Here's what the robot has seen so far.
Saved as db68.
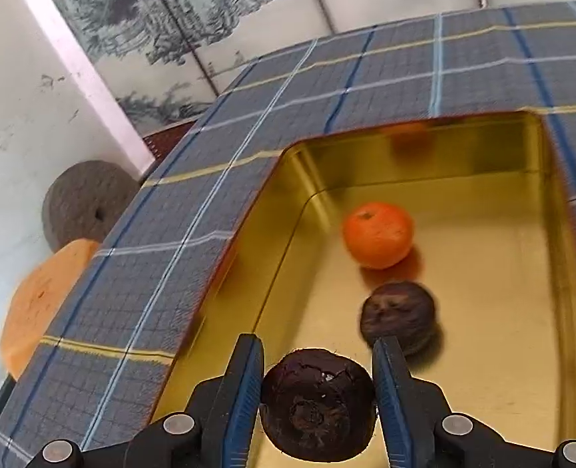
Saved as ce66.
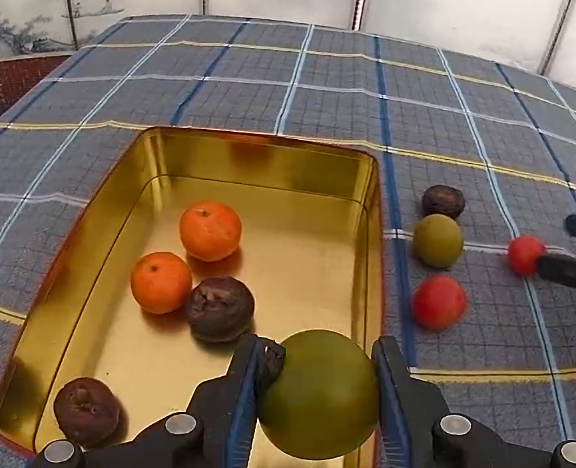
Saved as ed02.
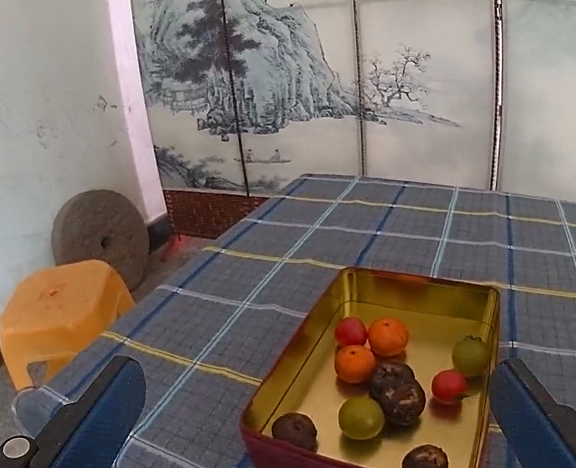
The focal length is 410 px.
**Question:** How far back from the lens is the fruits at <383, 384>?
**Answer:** 32.8 centimetres.

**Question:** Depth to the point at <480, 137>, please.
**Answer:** 100.2 centimetres.

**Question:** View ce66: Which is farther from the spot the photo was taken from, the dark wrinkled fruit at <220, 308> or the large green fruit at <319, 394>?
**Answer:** The dark wrinkled fruit.

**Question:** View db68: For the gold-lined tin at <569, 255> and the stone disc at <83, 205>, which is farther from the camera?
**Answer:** The stone disc.

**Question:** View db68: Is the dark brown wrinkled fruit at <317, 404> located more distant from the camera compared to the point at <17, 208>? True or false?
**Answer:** False.

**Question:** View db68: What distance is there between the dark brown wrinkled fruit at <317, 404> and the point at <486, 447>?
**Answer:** 4.8 centimetres.

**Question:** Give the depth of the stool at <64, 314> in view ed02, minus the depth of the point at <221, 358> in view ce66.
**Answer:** 55.3 centimetres.

